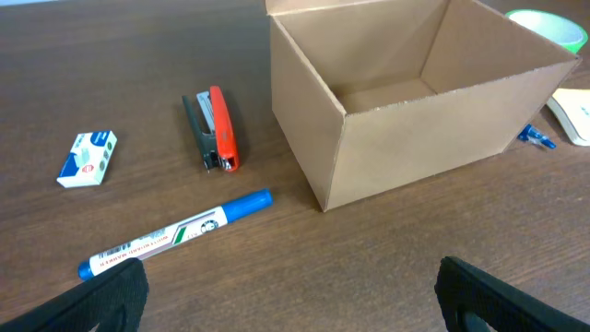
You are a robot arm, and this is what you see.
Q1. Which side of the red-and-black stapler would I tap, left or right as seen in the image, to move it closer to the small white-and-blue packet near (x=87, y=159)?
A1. Right

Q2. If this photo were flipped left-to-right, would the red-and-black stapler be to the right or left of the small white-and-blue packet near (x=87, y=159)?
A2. Left

